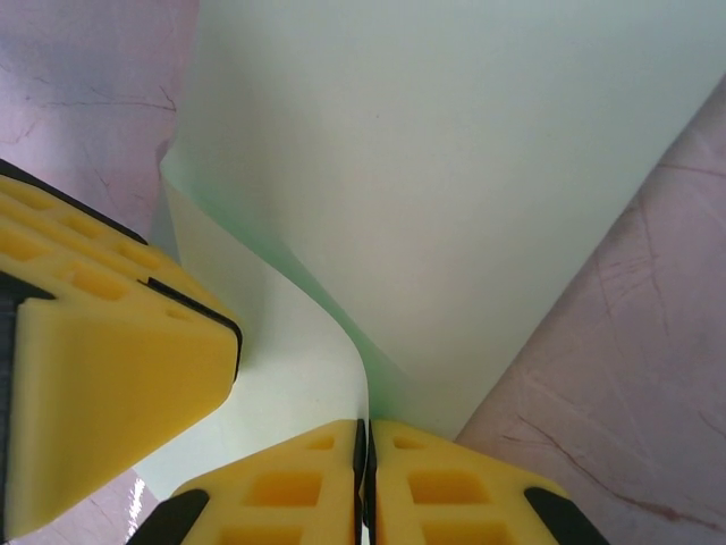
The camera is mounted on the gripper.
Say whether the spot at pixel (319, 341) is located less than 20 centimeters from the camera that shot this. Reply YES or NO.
YES
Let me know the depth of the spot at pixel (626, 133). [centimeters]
In camera coordinates, the spot at pixel (626, 133) has a depth of 6.0 centimeters.
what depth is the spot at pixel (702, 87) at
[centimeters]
Measured from the camera, the spot at pixel (702, 87) is 5.5 centimeters away.
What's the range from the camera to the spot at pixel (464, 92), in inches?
Seen from the camera, the spot at pixel (464, 92) lies at a depth of 2.8 inches.
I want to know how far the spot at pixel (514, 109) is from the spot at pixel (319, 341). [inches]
A string stretched from the spot at pixel (514, 109) to the spot at pixel (319, 341) would measure 2.3 inches.
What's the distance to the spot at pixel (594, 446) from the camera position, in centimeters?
In this image, the depth of the spot at pixel (594, 446) is roughly 7.0 centimeters.
